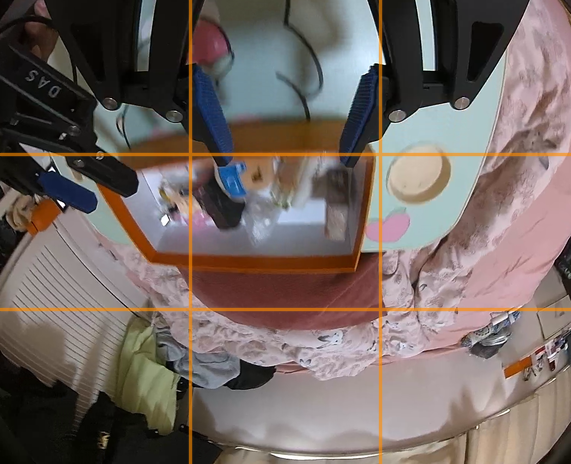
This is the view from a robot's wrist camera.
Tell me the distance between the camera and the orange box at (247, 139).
0.159 m
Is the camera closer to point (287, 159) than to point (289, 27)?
nope
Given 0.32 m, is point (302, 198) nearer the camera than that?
yep
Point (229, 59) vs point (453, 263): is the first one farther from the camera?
nope
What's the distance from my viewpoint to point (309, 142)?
0.147 m
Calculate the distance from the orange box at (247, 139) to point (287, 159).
0.045 m
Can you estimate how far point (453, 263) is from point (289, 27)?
0.461 m
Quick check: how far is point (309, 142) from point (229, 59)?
0.099 m
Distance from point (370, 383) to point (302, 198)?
1.213 m
